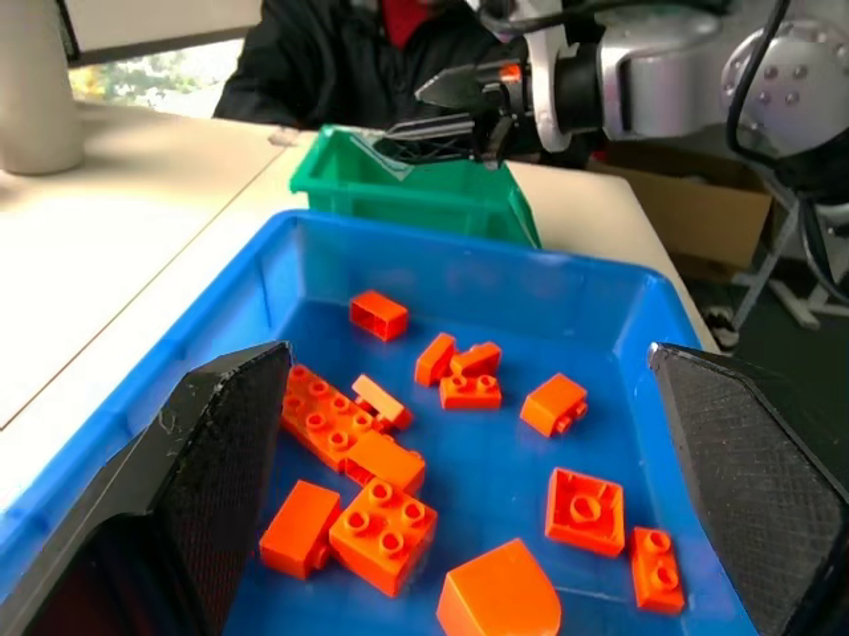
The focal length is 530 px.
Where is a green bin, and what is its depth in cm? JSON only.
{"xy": [467, 212], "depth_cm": 31.6}
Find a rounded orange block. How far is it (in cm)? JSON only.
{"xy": [499, 595], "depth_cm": 17.1}
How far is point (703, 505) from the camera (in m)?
0.082
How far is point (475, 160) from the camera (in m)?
0.351
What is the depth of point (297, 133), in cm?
64.3
